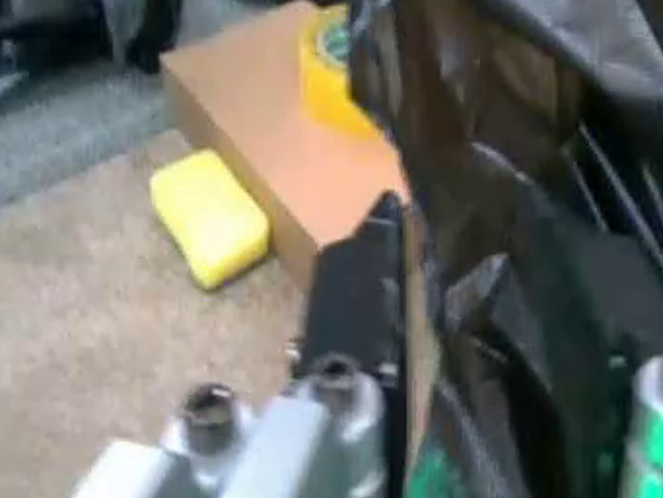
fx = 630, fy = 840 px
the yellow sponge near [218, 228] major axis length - 10.9 centimeters
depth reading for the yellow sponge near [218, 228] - 55.4 centimeters
